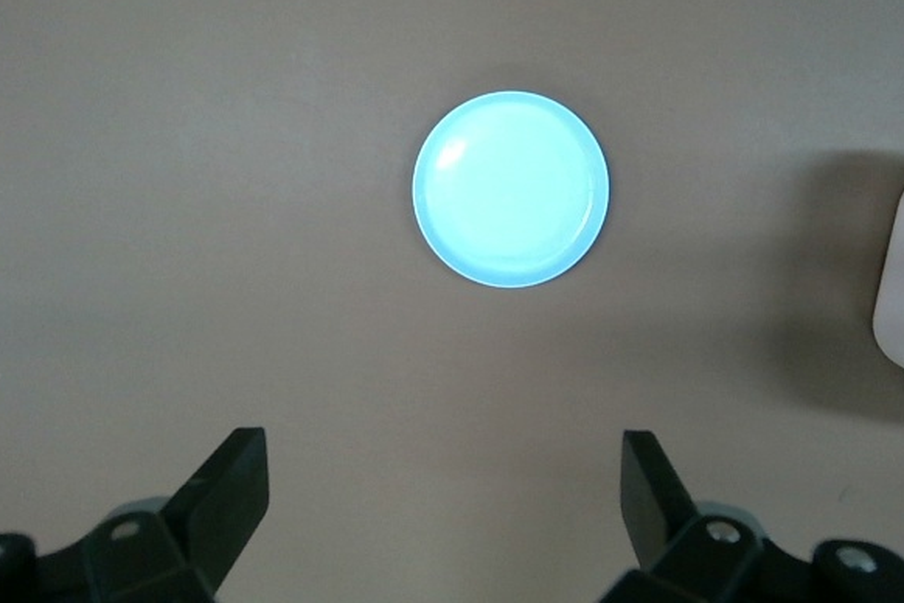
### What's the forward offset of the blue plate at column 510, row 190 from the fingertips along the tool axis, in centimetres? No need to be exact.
43 centimetres.

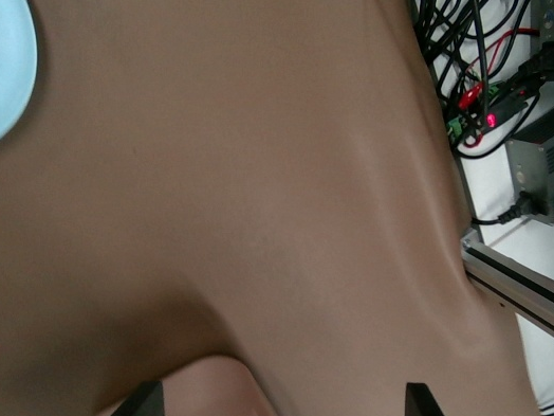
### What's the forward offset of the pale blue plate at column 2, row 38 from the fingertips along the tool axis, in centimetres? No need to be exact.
14 centimetres.

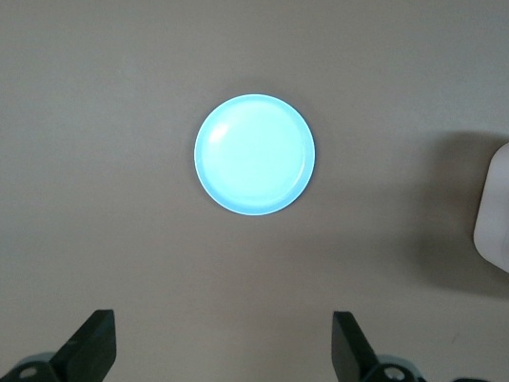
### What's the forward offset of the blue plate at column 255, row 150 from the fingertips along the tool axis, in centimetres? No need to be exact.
43 centimetres.

